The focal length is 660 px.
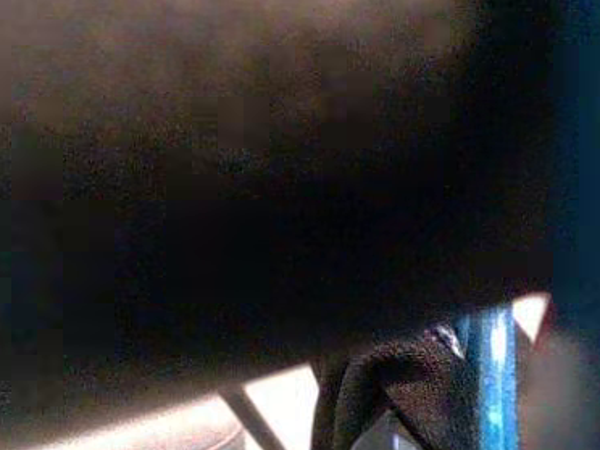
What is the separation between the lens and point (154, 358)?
0.064 metres

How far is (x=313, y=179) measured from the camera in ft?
0.187

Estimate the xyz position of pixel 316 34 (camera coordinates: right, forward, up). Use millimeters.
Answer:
(1, 55, 16)

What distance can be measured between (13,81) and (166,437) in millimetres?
627

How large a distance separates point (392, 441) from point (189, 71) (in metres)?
0.049

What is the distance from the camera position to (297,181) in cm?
5.7

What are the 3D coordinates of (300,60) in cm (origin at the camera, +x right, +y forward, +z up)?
(0.0, 5.5, 1.3)

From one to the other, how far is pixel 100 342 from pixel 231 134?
24 mm

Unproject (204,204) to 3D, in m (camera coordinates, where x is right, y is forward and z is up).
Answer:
(-0.008, 0.058, 0.002)

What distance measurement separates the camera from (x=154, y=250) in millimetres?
59

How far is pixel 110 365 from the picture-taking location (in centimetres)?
6.4

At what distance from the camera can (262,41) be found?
55 millimetres

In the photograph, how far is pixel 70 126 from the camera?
0.187 feet

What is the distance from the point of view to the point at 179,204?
0.190 feet

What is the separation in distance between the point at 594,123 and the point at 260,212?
0.101 ft

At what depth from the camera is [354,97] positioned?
5.5 centimetres

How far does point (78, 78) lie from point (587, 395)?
5.5 centimetres
